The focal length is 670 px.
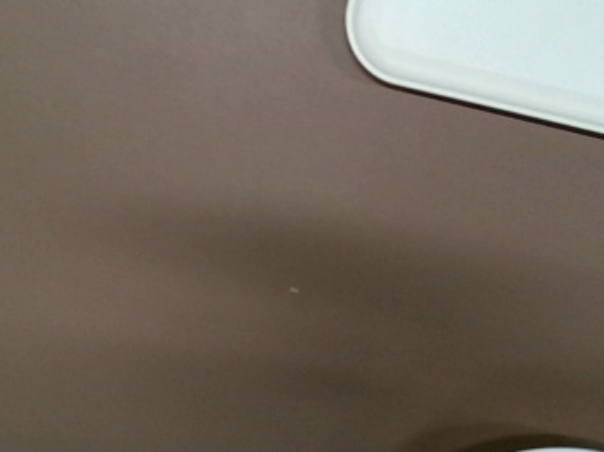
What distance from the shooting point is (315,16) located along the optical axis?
36.7 centimetres

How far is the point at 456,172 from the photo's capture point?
0.383 metres

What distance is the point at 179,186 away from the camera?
0.383 metres

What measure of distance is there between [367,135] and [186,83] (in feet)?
0.346

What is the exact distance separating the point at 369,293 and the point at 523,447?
137mm

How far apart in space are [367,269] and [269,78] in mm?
122

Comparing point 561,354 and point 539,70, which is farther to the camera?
point 561,354

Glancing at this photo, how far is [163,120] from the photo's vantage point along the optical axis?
1.234 ft

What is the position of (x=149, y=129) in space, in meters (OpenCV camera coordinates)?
(-0.086, -0.055, 0.377)

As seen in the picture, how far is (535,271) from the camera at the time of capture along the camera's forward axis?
0.393 metres

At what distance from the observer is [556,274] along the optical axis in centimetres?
39.3

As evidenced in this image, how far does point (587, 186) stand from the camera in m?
0.384

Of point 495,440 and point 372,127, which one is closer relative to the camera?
point 372,127

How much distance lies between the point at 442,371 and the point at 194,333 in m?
0.150

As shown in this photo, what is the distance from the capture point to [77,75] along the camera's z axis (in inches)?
14.61

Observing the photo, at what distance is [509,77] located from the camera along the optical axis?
370 mm

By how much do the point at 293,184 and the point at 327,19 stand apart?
9.2 centimetres

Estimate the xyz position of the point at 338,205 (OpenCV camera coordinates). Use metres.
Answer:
(0.020, -0.012, 0.386)

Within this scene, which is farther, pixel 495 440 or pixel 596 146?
pixel 495 440

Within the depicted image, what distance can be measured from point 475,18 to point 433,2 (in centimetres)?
2.4

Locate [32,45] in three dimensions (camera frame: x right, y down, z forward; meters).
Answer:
(-0.151, -0.101, 0.368)
